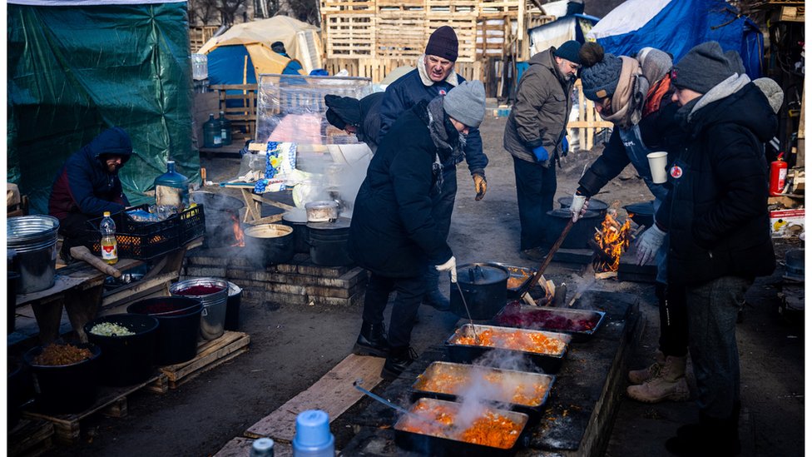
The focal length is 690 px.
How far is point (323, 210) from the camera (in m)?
7.54
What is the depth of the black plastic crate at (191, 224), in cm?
671.1
